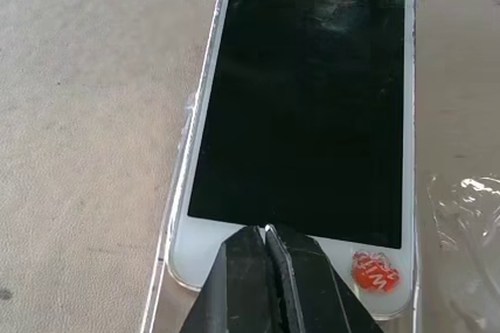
### In this picture, how far from the camera is the small red sticker? Round it.
approximately 10 cm

### Hey, how wide's the small red sticker? Round it.
approximately 1 cm

